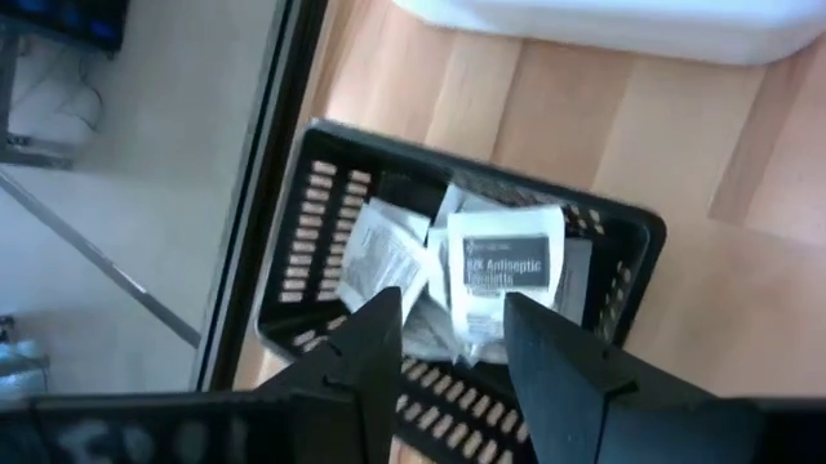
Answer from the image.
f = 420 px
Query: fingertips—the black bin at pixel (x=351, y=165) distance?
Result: around 12.6 cm
